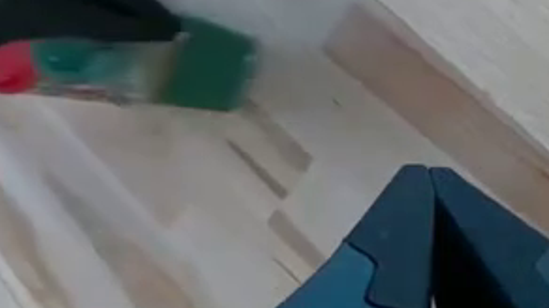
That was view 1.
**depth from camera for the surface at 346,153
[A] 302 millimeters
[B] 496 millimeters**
A

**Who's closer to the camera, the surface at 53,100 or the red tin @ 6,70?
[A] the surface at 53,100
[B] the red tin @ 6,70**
B

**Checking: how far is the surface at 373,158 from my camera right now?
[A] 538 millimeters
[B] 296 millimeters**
B

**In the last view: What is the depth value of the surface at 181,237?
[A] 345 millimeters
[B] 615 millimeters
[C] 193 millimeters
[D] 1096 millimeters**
A

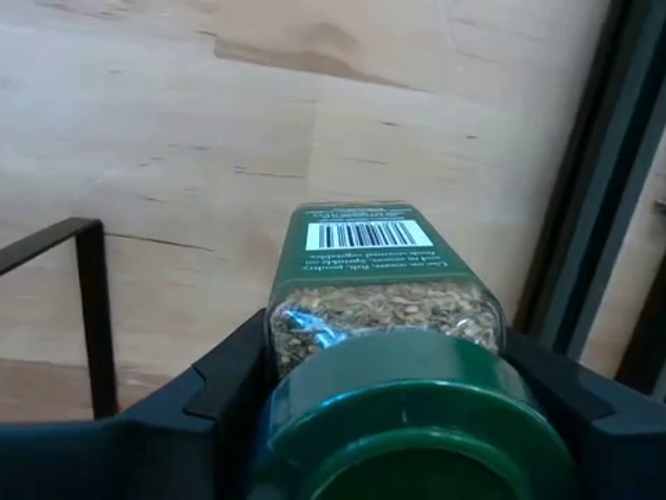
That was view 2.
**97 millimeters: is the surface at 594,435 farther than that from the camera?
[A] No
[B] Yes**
A

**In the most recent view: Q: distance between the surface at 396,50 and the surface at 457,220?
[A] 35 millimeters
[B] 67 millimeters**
B

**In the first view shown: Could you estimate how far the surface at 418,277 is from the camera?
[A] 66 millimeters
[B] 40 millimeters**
A

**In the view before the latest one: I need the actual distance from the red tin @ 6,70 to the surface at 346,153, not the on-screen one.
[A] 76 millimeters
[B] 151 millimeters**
B

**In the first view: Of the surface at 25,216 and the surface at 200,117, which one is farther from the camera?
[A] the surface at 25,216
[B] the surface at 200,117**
A

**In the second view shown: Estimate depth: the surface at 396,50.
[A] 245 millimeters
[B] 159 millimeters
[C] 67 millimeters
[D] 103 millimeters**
B

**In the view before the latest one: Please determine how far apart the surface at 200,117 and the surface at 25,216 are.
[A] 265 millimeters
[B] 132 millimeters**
B

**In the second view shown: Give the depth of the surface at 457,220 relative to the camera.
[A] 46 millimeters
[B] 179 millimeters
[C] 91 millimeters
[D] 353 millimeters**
B

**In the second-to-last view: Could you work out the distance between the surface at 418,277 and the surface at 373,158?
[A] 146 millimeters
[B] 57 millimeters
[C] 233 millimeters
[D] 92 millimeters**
C

